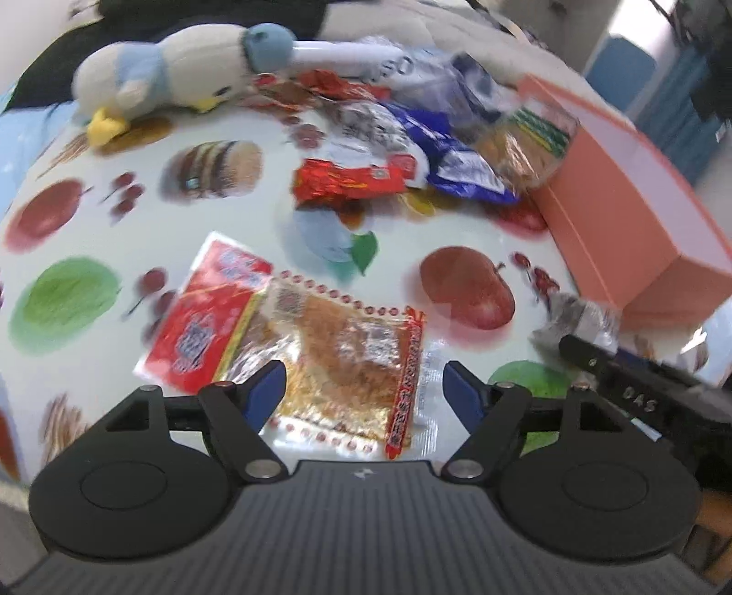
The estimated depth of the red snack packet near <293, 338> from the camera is 8.2 inches.
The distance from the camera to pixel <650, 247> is 8.3 inches.
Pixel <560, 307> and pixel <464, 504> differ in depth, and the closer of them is pixel <464, 504>.
